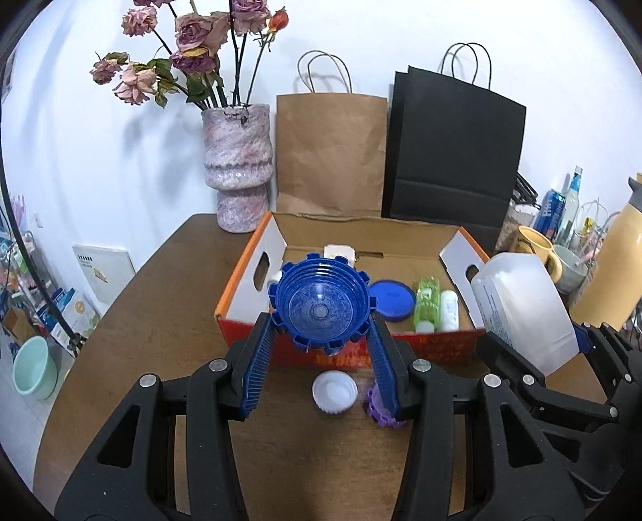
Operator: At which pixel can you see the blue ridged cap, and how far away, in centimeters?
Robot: x=320, y=307, 12.2 cm
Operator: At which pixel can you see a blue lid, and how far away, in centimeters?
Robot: x=391, y=300, 29.9 cm
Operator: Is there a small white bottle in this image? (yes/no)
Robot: Yes
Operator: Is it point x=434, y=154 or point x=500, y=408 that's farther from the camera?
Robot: Point x=434, y=154
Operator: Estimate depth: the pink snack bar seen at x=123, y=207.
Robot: This image doesn't seem to have a pink snack bar in it.
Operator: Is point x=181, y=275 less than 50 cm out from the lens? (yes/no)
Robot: Yes
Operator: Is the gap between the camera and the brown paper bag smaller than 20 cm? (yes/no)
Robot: No
